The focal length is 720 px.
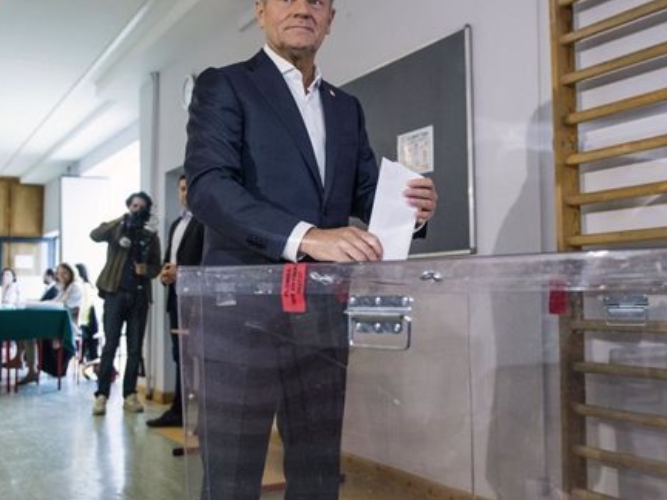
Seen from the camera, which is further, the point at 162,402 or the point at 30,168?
the point at 30,168

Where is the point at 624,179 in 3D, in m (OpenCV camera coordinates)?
(0.81, -0.20, 1.94)

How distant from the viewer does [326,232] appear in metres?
0.98

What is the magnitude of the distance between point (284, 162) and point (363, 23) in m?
2.14

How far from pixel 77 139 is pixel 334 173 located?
809 cm

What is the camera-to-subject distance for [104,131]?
27.0 ft

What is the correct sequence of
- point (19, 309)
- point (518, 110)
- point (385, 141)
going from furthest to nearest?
point (19, 309)
point (385, 141)
point (518, 110)

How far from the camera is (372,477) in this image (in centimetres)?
88

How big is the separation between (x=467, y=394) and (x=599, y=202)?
1.37m

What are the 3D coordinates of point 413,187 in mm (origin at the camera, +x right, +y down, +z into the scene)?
(114, -89, 1015)

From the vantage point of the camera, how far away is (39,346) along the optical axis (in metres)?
6.74

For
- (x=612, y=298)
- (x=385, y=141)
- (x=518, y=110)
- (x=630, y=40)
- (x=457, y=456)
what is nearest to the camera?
(x=612, y=298)

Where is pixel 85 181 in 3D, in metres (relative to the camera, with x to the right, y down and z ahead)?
(-3.12, -0.86, 9.43)

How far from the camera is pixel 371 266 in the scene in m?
0.77

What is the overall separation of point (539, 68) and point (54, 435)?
128 inches

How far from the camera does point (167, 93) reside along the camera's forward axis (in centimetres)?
559

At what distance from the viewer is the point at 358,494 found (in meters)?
0.87

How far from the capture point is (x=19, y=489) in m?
2.90

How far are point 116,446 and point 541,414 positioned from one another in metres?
3.25

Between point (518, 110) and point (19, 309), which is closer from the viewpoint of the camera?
point (518, 110)

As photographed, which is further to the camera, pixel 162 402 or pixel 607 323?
pixel 162 402

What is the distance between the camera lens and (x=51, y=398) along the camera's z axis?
18.4ft

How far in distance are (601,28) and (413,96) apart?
0.96m
